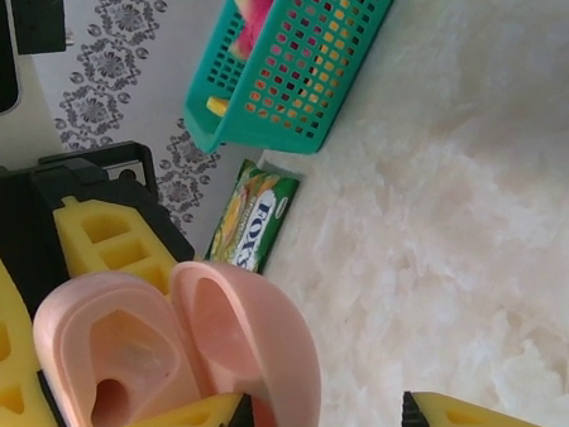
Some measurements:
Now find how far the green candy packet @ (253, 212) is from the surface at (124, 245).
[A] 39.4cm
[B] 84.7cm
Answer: [A] 39.4cm
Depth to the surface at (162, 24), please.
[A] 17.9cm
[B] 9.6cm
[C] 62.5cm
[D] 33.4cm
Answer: [C] 62.5cm
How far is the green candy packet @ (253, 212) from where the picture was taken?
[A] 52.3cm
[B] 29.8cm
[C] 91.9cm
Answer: [A] 52.3cm
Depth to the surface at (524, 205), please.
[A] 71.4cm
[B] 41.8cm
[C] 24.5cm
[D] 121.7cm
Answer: [C] 24.5cm
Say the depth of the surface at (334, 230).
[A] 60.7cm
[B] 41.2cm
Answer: [B] 41.2cm
